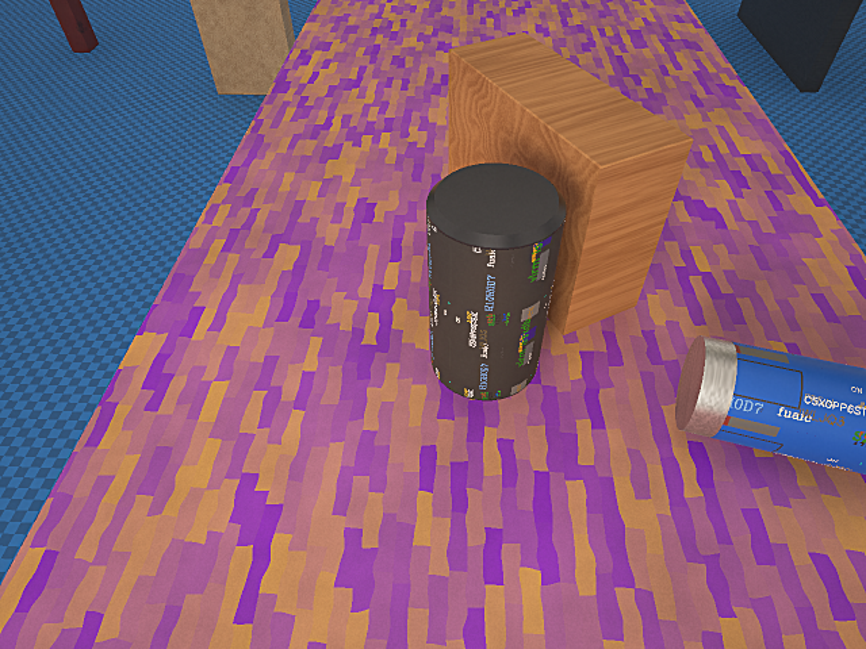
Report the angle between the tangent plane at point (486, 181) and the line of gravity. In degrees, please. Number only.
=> 90
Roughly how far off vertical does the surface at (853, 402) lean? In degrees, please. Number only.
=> 66
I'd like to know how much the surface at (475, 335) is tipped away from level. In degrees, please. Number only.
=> 90
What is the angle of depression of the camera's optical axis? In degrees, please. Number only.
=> 47
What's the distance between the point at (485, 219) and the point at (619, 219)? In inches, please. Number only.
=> 4
